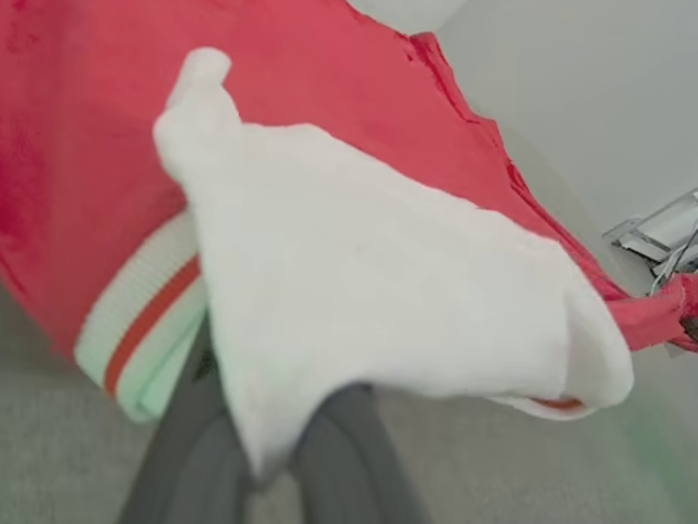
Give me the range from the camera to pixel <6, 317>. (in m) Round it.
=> 0.17
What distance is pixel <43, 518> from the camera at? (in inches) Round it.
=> 6
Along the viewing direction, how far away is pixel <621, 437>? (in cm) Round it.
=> 42
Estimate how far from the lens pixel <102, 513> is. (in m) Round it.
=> 0.17
